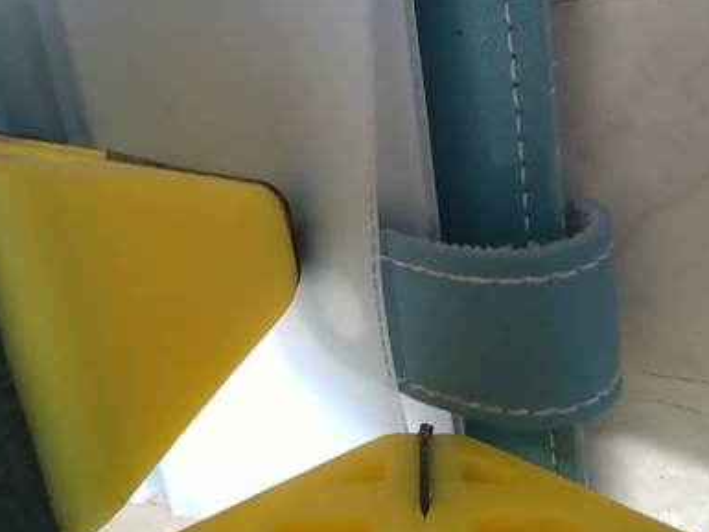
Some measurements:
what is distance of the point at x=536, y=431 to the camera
9.3 centimeters
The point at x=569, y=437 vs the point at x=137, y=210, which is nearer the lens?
The point at x=137, y=210
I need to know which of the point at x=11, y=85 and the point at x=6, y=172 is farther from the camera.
The point at x=11, y=85
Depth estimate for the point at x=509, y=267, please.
7.5 centimeters
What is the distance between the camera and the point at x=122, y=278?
6.8 centimeters
